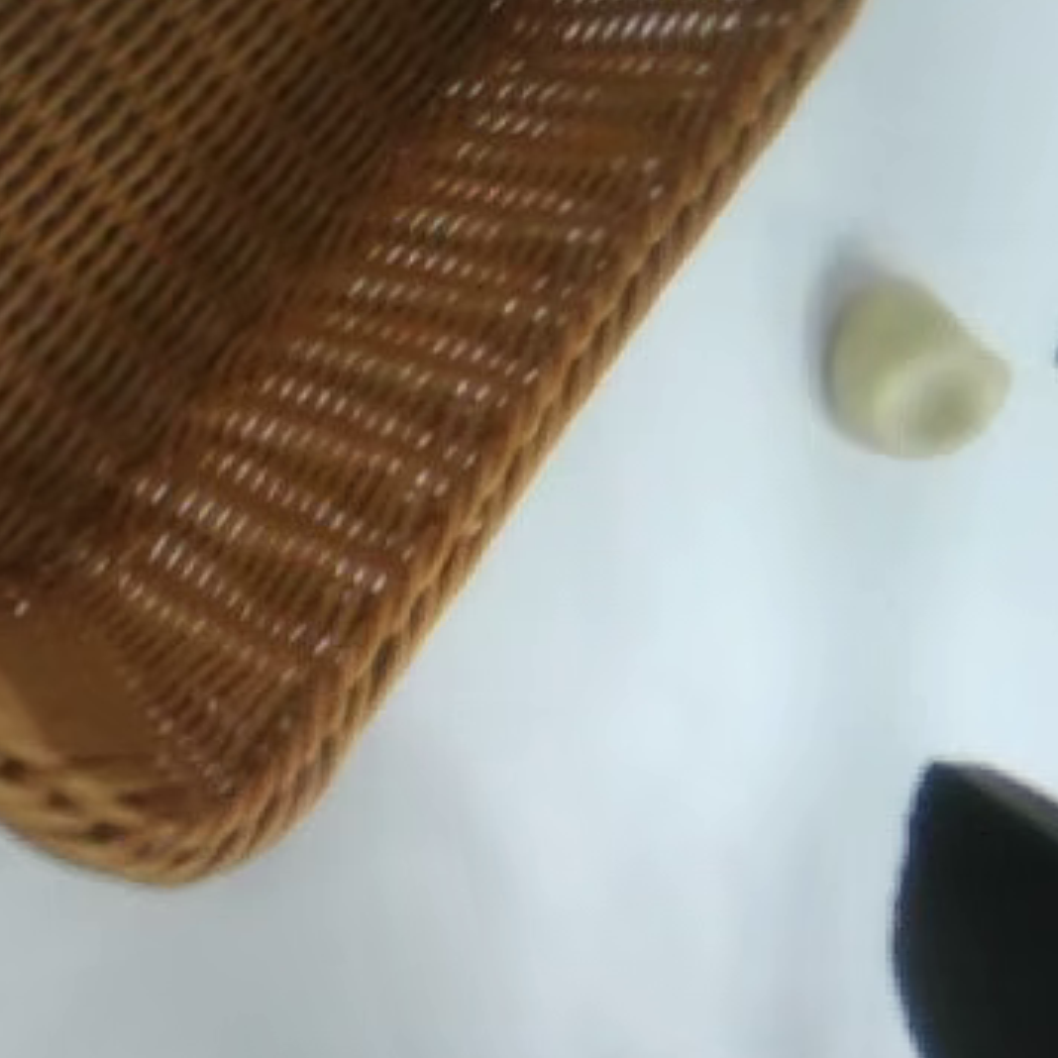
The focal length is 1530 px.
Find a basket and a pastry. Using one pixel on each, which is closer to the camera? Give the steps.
Basket: pixel (393, 628), depth ~ 27.9 cm
Pastry: pixel (910, 370), depth ~ 49.0 cm
Depths: 27.9 < 49.0
Closer: basket
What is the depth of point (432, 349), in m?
0.321
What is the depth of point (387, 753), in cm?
41.4
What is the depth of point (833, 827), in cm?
54.0
